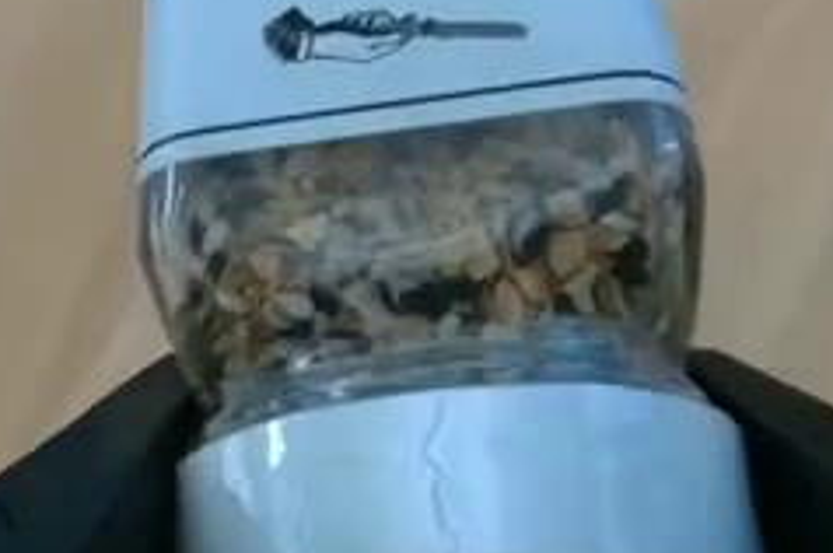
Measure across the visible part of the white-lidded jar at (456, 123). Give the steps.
Actual span ≈ 4.4 cm
Edges: (142, 159), (684, 98)
Span in the image = sqrt((684 - 142)^2 + (159 - 98)^2) = 545 px
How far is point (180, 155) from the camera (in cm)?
9.1
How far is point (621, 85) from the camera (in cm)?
8.7
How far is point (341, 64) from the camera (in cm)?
9.1
